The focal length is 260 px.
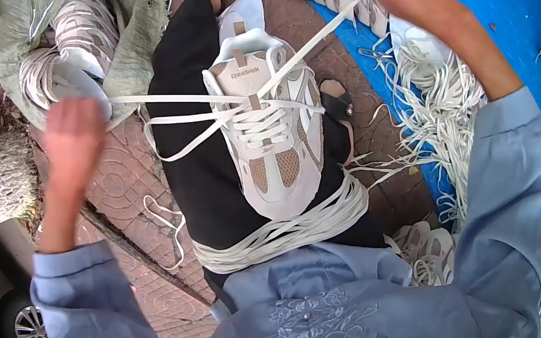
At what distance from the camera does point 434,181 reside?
0.724 metres

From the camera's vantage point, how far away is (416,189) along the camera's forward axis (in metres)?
0.736

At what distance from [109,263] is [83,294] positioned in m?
0.063

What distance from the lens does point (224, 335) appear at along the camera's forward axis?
0.831ft

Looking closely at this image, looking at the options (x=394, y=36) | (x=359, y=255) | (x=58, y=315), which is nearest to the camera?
(x=58, y=315)

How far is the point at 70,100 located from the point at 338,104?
569 millimetres

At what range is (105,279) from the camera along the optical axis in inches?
10.80

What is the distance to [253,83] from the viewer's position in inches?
11.63

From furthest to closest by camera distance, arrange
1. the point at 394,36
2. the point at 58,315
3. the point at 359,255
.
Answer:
the point at 394,36 > the point at 359,255 > the point at 58,315

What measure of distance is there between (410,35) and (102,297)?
87.4 cm

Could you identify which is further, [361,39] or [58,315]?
[361,39]

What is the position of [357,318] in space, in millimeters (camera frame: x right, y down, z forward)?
(86, 137, 201)

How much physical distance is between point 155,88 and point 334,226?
312mm

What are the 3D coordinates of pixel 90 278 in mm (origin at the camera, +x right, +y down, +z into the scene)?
(-220, 145, 248)

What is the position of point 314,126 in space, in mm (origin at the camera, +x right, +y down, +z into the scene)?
(59, -55, 334)

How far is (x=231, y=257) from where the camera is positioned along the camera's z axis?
15.34 inches

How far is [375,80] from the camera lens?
64.0 cm

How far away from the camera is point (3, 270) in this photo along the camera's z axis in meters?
1.002

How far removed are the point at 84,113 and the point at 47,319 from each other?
0.852ft

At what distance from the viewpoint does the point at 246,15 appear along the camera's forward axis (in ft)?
1.860

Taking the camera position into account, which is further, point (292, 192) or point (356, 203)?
point (356, 203)

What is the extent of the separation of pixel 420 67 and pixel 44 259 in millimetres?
877
